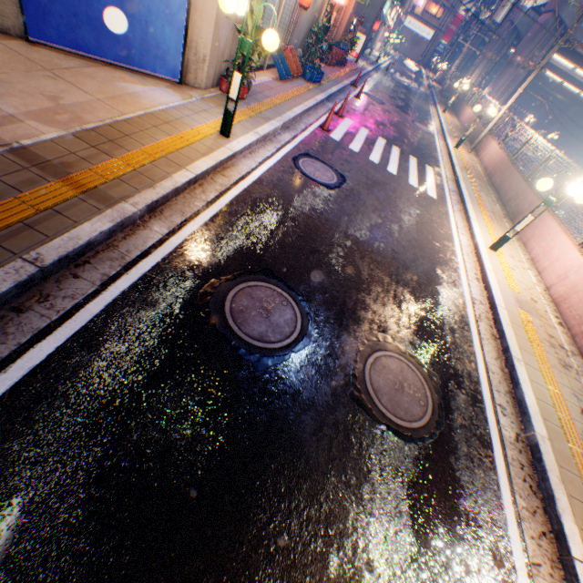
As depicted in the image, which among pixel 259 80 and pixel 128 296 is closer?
pixel 128 296

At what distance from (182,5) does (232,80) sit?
6.69 feet

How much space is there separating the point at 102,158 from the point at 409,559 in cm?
598

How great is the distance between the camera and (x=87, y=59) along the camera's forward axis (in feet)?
19.4

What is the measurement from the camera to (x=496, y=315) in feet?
19.3

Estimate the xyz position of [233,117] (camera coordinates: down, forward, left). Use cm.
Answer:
(-345, 577, 114)

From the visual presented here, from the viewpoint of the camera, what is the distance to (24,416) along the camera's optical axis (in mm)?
2268

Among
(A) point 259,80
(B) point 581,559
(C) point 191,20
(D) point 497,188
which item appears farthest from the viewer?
(D) point 497,188

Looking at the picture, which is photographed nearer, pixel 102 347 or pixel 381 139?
pixel 102 347

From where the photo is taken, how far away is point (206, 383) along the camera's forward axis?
2973 millimetres

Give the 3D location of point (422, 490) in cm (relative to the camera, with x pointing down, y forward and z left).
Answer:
(215, 314, -141)

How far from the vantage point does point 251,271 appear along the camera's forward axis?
4219mm

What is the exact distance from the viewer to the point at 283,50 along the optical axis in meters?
10.9

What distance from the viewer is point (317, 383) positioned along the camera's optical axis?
348cm

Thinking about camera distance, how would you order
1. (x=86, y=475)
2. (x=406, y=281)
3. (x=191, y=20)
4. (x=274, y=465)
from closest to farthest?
(x=86, y=475), (x=274, y=465), (x=406, y=281), (x=191, y=20)

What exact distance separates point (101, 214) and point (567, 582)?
257 inches

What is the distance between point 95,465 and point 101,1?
749cm

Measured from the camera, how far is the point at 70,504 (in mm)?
2070

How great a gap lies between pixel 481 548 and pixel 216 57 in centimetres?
988

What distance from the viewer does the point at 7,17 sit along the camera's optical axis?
202 inches

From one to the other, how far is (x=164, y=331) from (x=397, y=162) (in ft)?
34.2

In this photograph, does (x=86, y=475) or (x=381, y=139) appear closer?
(x=86, y=475)

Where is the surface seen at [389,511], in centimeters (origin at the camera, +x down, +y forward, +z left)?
(217, 288, -97)
